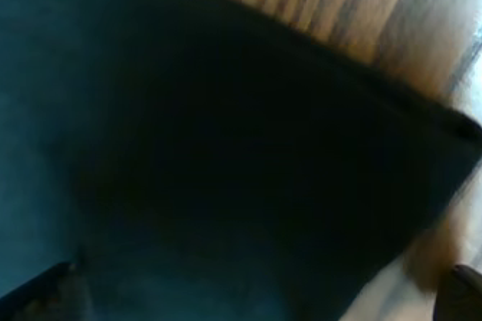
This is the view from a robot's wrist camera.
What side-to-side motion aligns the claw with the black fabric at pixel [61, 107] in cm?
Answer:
3.4 cm to the left.
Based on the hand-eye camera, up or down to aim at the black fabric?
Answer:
Up.
